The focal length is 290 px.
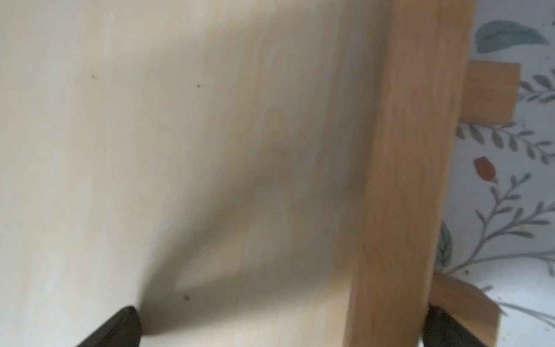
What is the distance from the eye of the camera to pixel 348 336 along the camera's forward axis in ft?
0.28

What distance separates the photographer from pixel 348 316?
3.45 inches

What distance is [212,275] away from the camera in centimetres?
10.9

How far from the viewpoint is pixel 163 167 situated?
3.89 inches

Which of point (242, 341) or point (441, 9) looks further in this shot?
point (242, 341)

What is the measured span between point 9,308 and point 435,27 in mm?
163

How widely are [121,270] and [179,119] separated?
0.181ft

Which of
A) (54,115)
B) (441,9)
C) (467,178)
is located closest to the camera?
(441,9)

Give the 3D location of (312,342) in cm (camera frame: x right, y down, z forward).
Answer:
(1.3, 6.0, 11.1)

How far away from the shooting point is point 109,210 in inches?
3.98

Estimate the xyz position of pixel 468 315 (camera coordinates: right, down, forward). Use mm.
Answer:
(57, 39, 85)

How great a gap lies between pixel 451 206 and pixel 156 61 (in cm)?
12.5

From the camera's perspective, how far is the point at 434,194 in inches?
3.17

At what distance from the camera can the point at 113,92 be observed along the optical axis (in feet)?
0.31

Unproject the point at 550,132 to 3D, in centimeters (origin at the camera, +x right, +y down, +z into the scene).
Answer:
(10.3, -1.4, 10.4)

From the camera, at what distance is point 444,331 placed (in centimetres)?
8.2

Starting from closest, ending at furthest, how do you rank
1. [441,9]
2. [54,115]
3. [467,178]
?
[441,9] < [54,115] < [467,178]

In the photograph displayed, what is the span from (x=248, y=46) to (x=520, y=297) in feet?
0.45

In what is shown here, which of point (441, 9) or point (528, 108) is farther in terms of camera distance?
point (528, 108)

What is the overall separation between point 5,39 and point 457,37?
0.14m

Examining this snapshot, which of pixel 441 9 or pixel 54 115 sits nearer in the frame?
pixel 441 9

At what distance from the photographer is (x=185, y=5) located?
0.09 m
